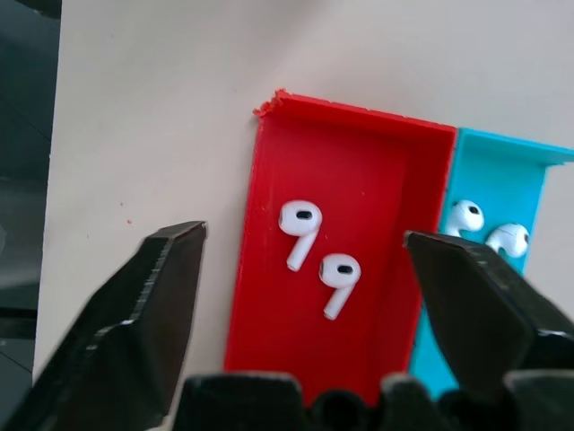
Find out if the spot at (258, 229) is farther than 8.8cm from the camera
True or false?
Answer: true
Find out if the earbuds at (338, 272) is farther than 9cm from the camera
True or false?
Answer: true
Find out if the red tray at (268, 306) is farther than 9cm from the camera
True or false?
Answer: true
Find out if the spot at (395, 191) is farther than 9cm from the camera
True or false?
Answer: true
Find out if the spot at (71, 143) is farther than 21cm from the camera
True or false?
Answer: false
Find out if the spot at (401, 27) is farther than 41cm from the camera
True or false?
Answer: false
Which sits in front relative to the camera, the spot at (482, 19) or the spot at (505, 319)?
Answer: the spot at (505, 319)
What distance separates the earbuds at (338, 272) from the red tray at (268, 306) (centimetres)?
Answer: 3.7cm
